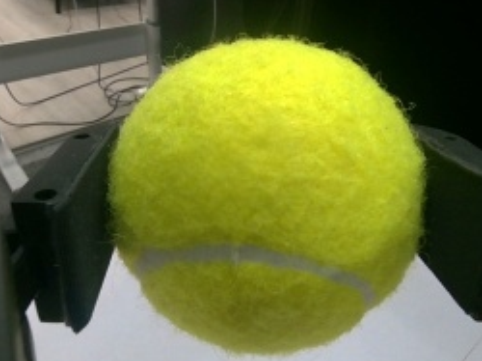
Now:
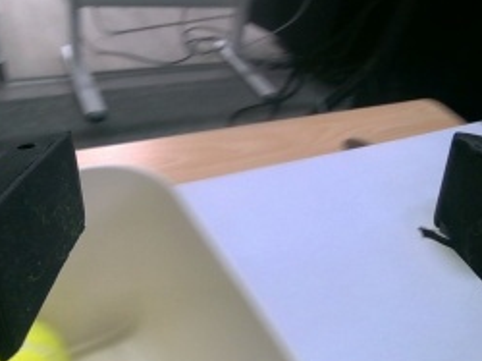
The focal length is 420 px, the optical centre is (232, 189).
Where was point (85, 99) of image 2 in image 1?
[7, 177]
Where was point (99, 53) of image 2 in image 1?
[21, 126]
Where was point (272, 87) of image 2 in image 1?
hidden
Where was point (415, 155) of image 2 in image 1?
hidden
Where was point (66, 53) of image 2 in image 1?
out of view
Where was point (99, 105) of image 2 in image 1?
[24, 180]
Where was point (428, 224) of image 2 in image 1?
hidden
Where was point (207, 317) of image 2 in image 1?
out of view
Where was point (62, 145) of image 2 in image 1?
on the gripper
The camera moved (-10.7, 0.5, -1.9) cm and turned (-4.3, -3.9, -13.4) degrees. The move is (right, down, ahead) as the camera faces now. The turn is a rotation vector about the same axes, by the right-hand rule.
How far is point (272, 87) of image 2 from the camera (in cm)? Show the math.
Match in image 1: hidden, so can't triangulate
Depth by eye ~ 202.7 cm
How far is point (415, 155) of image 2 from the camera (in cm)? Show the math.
Match in image 1: hidden, so can't triangulate
Depth by eye ~ 56.1 cm
